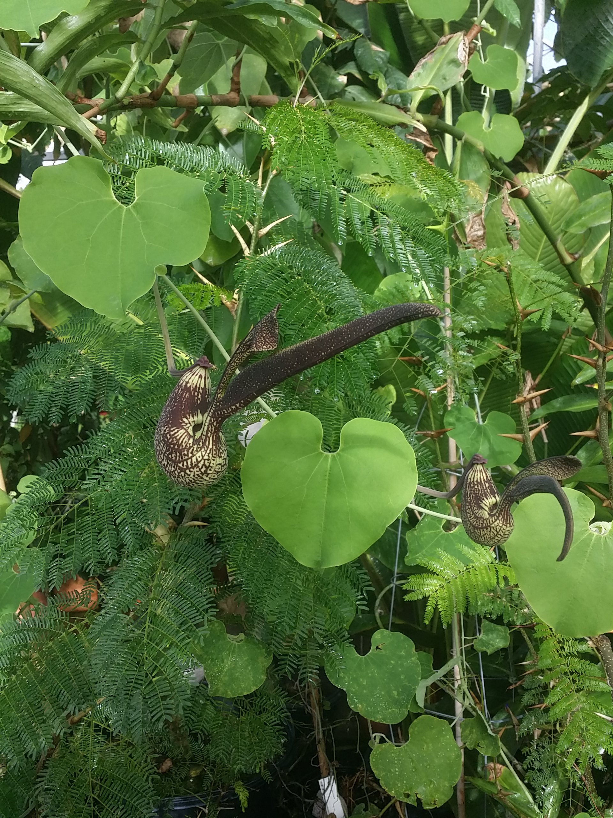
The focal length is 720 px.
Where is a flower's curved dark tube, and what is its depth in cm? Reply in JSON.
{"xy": [236, 392], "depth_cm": 26.5}
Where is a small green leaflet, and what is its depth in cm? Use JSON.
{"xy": [110, 230], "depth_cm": 28.7}
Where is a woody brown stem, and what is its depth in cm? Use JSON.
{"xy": [319, 729], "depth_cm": 49.5}
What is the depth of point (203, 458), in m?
0.275
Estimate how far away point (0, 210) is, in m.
0.590
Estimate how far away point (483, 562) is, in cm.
43.5
